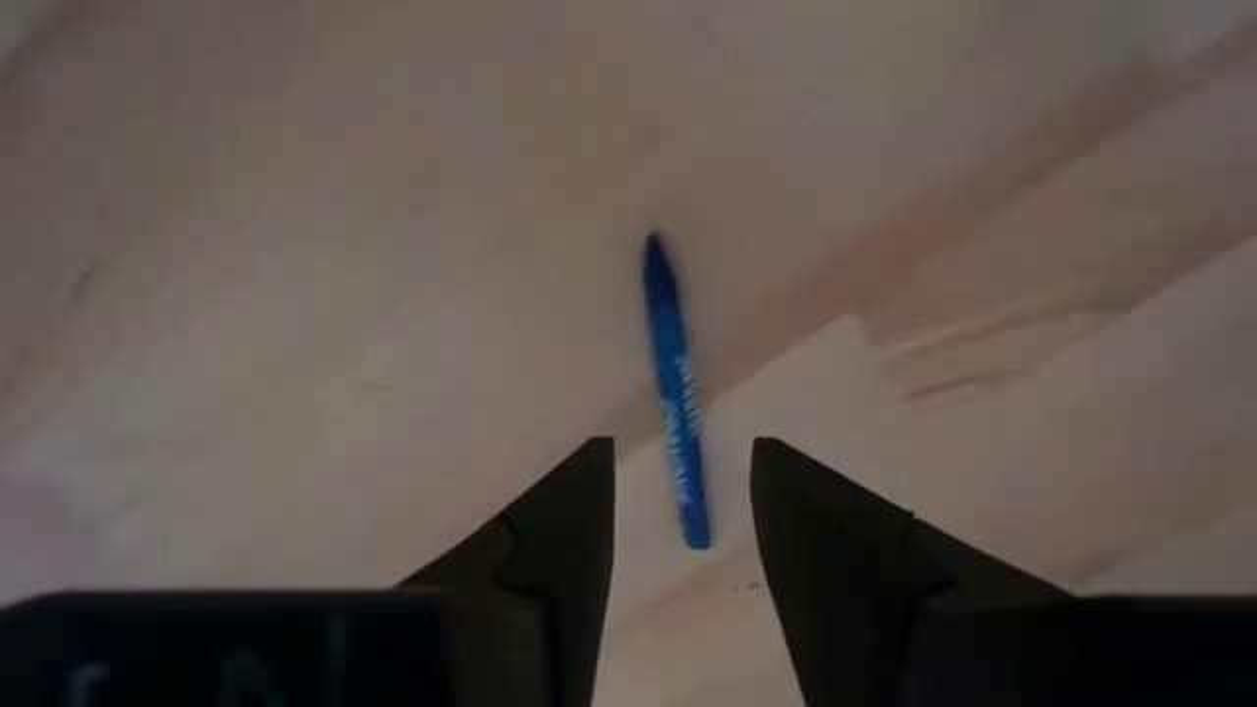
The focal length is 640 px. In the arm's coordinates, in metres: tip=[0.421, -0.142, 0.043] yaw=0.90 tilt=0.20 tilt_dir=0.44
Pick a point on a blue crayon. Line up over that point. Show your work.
Blue crayon: at (672, 389)
Where the gripper would land: (643, 361)
Gap right in the image ≈ 0.006 m
Gap up in the image ≈ -0.008 m
Image right, in the arm's axes = (cos(yaw), sin(yaw)) = (cos(0.90), sin(0.90)) = (0.622, 0.783)
Image up, in the arm's axes = (-sin(yaw), cos(yaw)) = (-0.783, 0.622)
Move = gap right × image right + gap up × image up = 0.006 × (0.622, 0.783) + (-0.008) × (-0.783, 0.622) = (0.010, 0.000) m
New position = tip + move = (0.421, -0.142) + (0.010, 0.000) = (0.431, -0.142) m
Length of the move = √(0.010² + 0.000²) = 0.010 m
Lined up before moving (within 0.02 m)? 0.010 < 0.02, so yes
